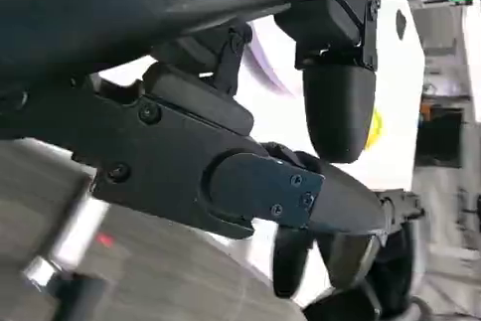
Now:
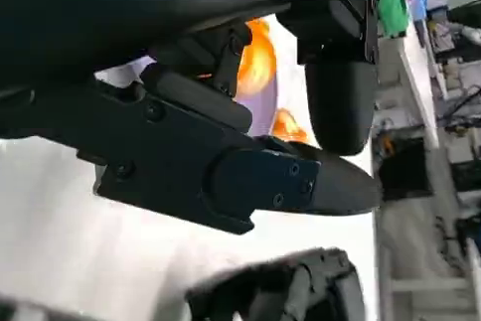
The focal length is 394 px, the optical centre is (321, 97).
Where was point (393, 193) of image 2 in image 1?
[422, 159]
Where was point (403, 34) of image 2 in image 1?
[470, 2]
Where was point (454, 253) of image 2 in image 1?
[470, 226]
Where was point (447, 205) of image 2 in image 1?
[473, 179]
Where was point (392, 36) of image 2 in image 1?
[457, 2]
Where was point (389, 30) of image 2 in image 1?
out of view
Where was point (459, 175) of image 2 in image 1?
out of view
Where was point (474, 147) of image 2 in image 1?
out of view
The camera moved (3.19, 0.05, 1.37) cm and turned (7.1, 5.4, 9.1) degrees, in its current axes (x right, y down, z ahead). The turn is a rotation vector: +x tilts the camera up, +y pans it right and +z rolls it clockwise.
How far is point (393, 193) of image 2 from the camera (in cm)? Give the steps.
Same point in image 1: (422, 159)
Lens distortion: small
With the camera's turn undone = (422, 159) rotated by (-7.1, -5.4, -9.1) degrees = (398, 194)
Shift in x = 398 − 393 = 5 px, too small to triangulate
Estimated depth ≈ 243.3 cm
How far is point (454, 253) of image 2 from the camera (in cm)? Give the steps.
Same point in image 1: (470, 226)
Lens distortion: small
With the camera's turn undone = (470, 226) rotated by (-7.1, -5.4, -9.1) degrees = (457, 254)
Shift in x = 457 − 454 = 3 px, too small to triangulate
Estimated depth ≈ 395.1 cm
